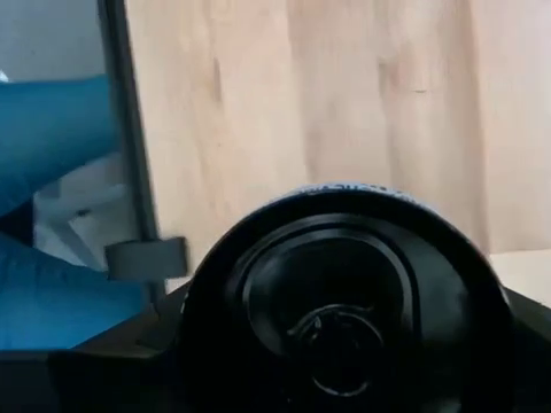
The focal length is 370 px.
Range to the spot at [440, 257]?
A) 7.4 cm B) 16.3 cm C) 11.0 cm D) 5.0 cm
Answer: A) 7.4 cm
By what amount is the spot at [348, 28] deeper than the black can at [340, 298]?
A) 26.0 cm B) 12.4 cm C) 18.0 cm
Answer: B) 12.4 cm
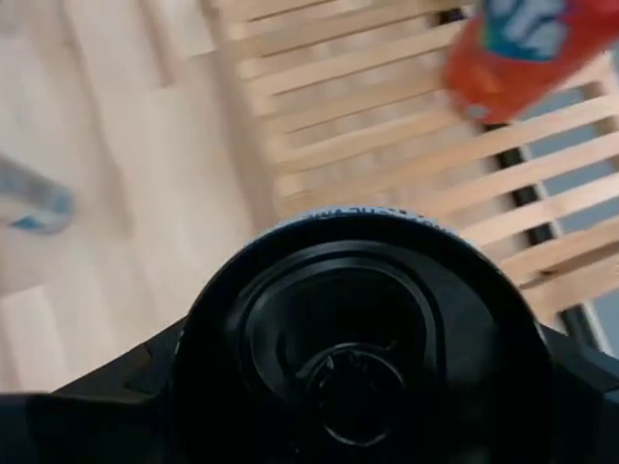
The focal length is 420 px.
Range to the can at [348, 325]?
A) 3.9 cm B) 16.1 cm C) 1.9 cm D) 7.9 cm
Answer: D) 7.9 cm
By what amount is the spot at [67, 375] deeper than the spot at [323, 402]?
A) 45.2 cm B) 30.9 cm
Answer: B) 30.9 cm
